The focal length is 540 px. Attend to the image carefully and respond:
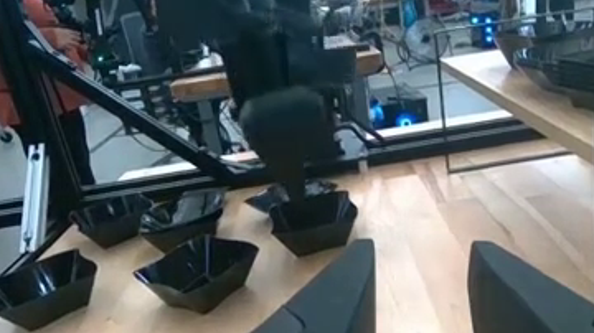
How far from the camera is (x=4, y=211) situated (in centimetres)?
86.6

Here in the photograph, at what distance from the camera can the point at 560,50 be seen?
0.41m

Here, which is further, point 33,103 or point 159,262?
point 33,103

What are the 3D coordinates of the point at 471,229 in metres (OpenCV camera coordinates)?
(0.177, 0.065, 0.527)

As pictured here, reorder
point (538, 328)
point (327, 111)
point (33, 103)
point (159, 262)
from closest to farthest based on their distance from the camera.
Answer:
point (538, 328) < point (327, 111) < point (159, 262) < point (33, 103)

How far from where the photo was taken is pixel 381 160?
0.78 meters

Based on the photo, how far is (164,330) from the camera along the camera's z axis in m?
0.47

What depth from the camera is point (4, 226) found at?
0.87 meters

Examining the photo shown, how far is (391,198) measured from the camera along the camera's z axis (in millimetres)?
648

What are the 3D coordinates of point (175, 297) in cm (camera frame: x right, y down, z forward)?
(-10.6, 11.7, 48.9)

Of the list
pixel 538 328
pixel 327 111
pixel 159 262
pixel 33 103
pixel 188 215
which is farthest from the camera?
pixel 33 103

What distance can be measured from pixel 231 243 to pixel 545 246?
0.977ft

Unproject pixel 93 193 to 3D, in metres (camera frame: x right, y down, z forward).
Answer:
(-0.294, 0.041, 0.827)

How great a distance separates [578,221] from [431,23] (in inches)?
128.54

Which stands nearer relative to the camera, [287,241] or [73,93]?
[287,241]

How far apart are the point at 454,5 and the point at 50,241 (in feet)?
10.75

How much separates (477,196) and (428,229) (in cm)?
9.9

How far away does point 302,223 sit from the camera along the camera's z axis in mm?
600

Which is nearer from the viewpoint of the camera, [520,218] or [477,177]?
[520,218]

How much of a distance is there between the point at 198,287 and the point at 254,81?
0.18 metres

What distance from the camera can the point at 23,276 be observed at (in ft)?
1.86

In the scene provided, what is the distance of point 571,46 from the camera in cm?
41.2

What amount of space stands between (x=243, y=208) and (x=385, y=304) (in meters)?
0.32
